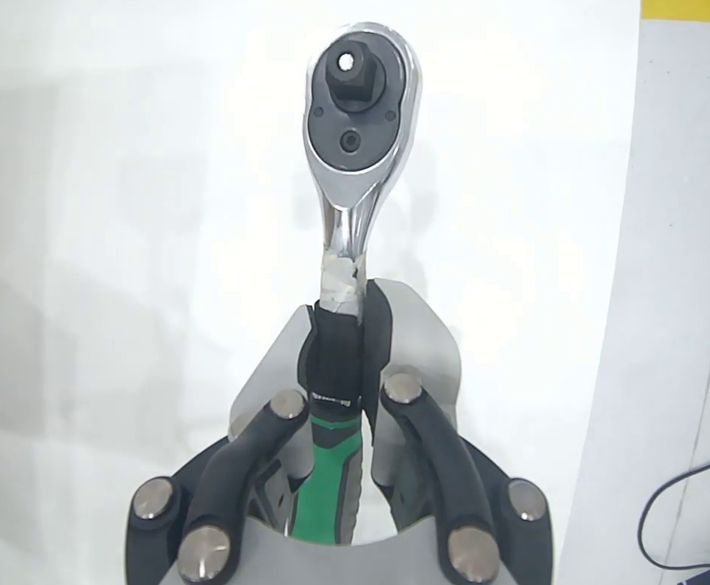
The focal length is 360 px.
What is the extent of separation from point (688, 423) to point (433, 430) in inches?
35.79

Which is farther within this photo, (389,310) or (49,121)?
(49,121)

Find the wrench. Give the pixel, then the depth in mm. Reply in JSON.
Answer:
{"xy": [359, 113], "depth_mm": 89}

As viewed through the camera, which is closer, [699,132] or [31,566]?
[31,566]

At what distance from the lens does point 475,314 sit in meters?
0.174

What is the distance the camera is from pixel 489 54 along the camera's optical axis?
0.157 m

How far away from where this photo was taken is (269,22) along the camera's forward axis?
0.173m

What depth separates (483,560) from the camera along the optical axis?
53mm

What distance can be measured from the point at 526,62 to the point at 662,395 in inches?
31.88

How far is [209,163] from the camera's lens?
190 millimetres

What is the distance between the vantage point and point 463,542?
55 mm

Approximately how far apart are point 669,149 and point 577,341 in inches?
29.91

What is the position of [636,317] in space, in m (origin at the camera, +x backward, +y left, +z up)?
(-0.686, -0.551, -0.056)

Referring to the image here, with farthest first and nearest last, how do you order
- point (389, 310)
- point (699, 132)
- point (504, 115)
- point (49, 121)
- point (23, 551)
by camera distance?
point (699, 132), point (23, 551), point (49, 121), point (504, 115), point (389, 310)

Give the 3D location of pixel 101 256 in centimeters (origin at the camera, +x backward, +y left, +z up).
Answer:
(-21.0, 15.0, 1.9)

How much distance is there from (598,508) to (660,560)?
17.0cm

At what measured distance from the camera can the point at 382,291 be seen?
0.371 ft

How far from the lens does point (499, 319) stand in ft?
0.564
